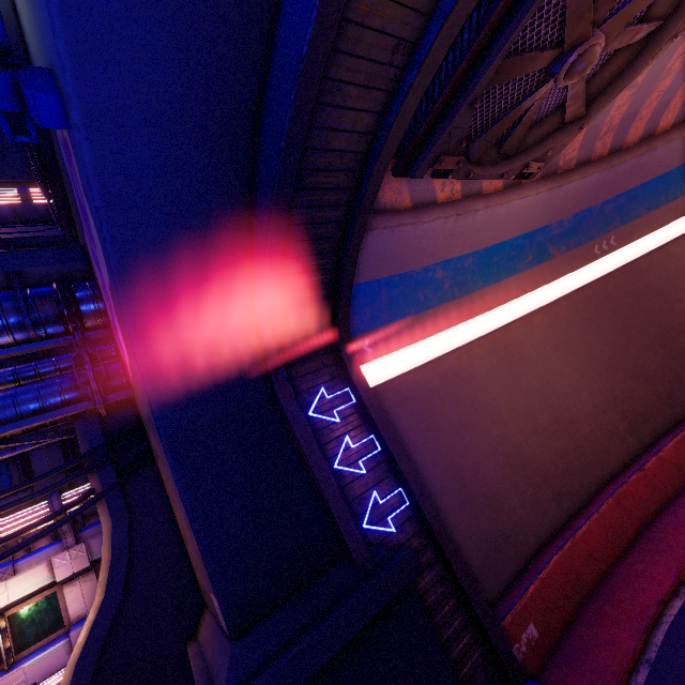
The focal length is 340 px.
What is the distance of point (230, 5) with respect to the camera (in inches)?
169

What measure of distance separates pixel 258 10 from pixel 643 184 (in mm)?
17935

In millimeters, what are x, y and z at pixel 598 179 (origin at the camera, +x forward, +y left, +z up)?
(13234, -9905, 6307)

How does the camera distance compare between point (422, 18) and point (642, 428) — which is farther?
point (642, 428)

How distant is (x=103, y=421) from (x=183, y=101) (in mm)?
9653

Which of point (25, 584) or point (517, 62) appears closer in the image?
point (517, 62)

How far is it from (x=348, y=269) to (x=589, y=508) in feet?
35.1

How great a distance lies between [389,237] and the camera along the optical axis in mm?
9219

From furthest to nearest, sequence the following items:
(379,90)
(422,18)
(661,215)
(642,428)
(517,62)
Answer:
(661,215) → (642,428) → (517,62) → (379,90) → (422,18)

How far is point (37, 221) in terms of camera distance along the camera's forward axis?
1080cm

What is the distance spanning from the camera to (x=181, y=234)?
6223 mm

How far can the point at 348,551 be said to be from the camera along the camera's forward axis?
24.0 ft

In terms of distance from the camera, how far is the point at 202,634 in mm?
8445

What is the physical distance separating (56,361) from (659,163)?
2411 cm

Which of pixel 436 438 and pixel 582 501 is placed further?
pixel 582 501

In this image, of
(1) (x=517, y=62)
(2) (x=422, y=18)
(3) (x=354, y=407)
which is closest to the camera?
(2) (x=422, y=18)

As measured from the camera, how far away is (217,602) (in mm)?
6219

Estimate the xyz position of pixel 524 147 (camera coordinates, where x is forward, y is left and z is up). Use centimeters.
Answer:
(922, -491, 526)

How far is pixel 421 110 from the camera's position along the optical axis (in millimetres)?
6668

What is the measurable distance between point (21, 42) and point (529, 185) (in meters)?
14.4

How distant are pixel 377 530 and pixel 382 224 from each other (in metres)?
7.50

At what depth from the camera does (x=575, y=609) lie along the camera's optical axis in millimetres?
9016

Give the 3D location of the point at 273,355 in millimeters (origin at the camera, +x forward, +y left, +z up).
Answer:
(8133, 1639, -318)
